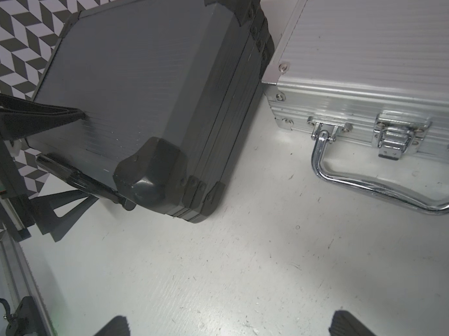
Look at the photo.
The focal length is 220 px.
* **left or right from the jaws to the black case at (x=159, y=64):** left
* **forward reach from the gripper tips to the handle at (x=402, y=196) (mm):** 84
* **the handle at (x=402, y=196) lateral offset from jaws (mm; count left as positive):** -139
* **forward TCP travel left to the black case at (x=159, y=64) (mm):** 162
